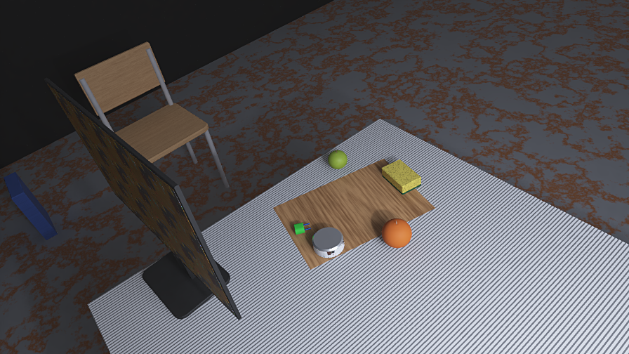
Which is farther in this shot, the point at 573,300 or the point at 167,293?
the point at 167,293

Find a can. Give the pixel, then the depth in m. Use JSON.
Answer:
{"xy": [328, 242], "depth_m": 1.175}

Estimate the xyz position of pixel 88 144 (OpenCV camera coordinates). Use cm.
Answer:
(-57.0, -8.2, 111.4)

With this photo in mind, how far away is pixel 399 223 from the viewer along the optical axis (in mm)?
1140

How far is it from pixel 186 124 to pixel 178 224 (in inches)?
69.09

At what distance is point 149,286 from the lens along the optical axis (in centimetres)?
118.7

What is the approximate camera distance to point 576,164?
2.435 m

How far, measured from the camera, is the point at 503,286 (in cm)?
104.3

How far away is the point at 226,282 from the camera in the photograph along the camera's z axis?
3.804 ft

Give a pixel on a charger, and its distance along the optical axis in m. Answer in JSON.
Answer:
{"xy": [300, 227], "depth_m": 1.247}

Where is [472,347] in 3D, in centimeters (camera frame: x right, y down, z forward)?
(34.0, 36.5, 94.8)

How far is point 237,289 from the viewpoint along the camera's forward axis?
115.0 centimetres

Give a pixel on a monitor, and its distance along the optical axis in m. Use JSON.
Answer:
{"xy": [156, 213], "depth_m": 0.930}

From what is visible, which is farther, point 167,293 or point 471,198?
point 471,198

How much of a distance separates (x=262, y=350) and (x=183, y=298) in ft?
0.868

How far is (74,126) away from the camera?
3.627 feet

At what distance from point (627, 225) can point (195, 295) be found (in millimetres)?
2029

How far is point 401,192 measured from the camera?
4.298 feet

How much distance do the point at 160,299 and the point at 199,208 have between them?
59.16 inches

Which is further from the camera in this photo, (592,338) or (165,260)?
(165,260)

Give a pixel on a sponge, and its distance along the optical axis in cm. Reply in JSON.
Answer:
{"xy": [401, 176], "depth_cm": 132.3}
